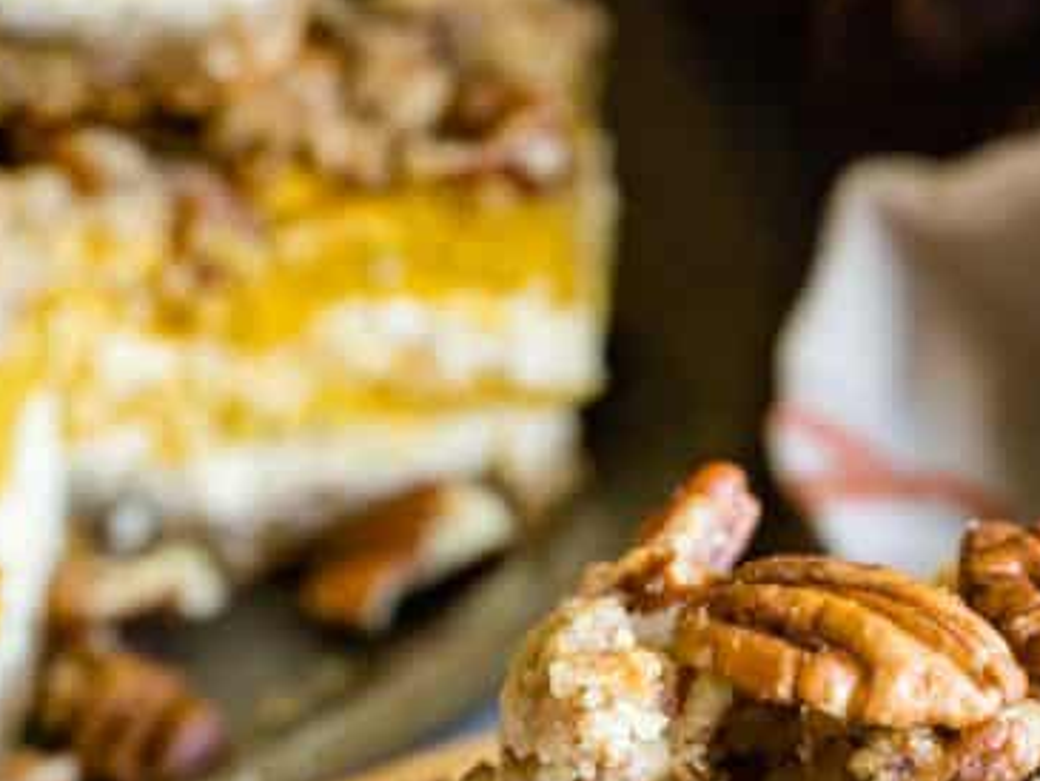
Give me the range from the camera to the pecan piece in topping seen at (x=853, y=645). In centimeters, please. Leave out the unit. 47.3
How long is the pecan piece in topping seen at (x=853, y=645), as best you can tell? In centimeters, please. Leave out the unit. 2.8
